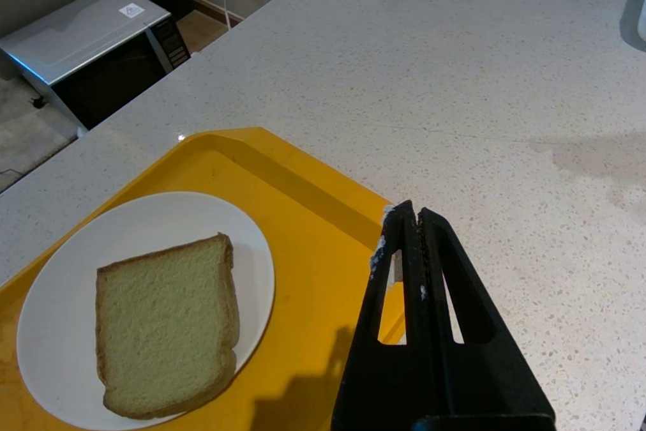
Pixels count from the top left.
**The bread: how wide?**
10.9cm

